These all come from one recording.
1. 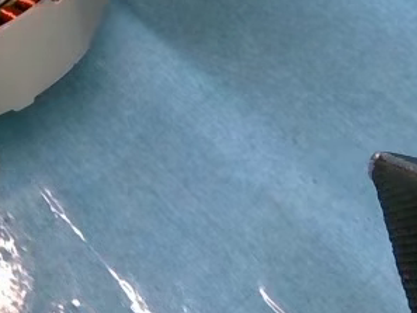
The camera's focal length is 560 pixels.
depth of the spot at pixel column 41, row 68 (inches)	5.2
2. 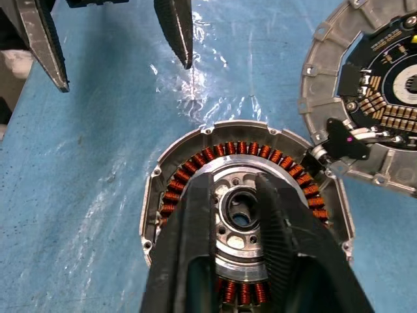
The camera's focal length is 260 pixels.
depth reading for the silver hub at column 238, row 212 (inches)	4.4
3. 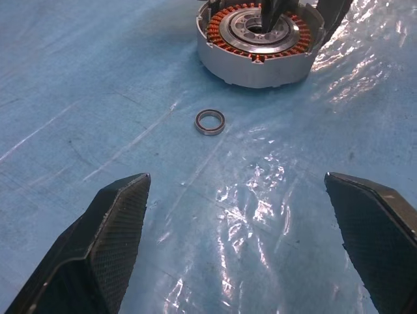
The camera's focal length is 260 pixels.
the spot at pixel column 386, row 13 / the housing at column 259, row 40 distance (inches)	6.9
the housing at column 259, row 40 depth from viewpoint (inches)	7.1
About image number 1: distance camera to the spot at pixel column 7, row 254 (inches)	5.3
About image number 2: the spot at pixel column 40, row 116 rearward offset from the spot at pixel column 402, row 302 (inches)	2.1
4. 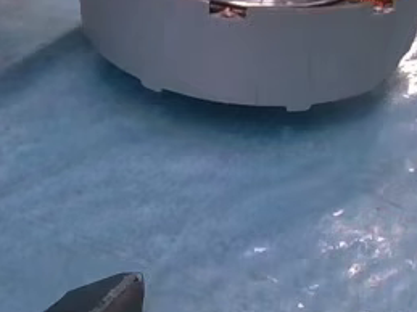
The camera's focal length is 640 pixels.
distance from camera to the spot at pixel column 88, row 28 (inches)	6.6
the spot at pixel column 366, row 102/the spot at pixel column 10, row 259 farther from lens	spot at pixel column 366, row 102
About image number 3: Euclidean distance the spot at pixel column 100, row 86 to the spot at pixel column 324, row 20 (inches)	7.1
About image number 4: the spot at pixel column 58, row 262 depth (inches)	4.6
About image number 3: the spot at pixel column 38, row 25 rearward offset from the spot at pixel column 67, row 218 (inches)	3.9
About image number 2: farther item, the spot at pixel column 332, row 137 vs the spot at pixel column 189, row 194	spot at pixel column 332, row 137
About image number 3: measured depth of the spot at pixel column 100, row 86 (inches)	7.5
